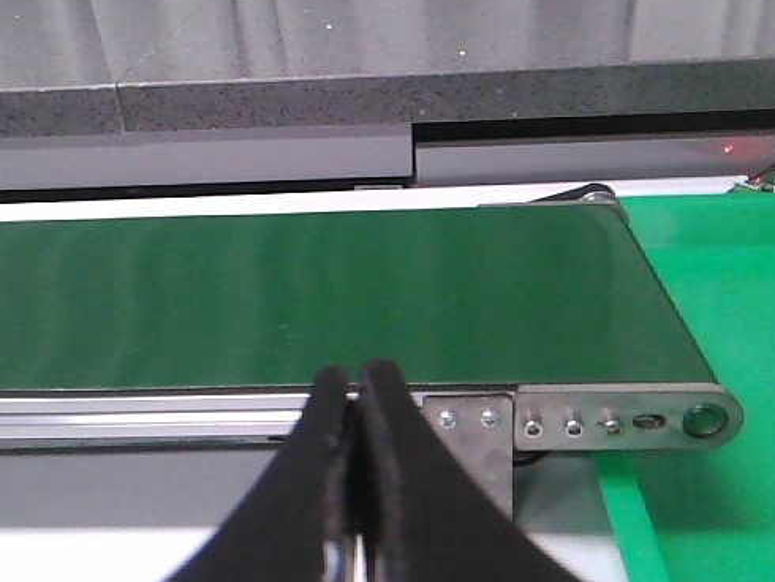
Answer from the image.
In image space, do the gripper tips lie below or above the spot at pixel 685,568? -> The gripper tips appear above the spot at pixel 685,568 in the photo.
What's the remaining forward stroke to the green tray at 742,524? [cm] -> Around 15.2cm forward.
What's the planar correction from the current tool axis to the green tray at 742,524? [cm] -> It's 15.2cm to the right and 15.4cm down in the gripper's frame.
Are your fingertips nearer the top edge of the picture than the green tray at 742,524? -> Yes.
